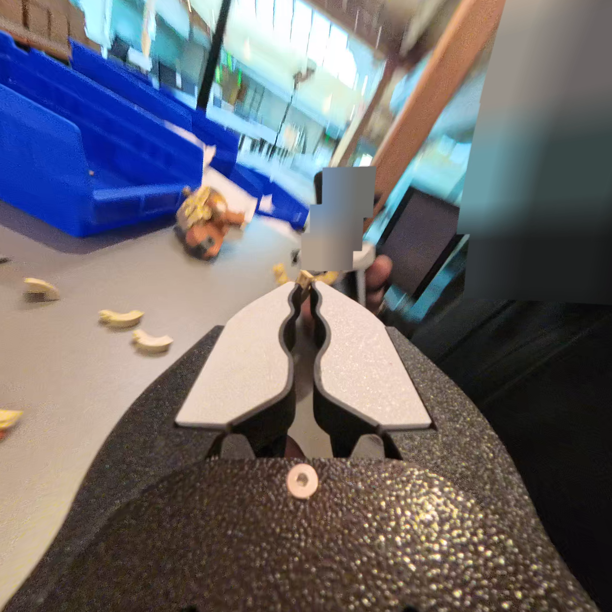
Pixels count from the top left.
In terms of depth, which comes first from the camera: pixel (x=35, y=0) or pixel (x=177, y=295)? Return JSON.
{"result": "pixel (x=177, y=295)"}
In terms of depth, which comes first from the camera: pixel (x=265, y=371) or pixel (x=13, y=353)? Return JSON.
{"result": "pixel (x=265, y=371)"}
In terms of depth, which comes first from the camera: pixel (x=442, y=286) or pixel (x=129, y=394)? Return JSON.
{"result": "pixel (x=129, y=394)"}
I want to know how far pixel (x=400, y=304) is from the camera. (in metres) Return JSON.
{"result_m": 0.821}
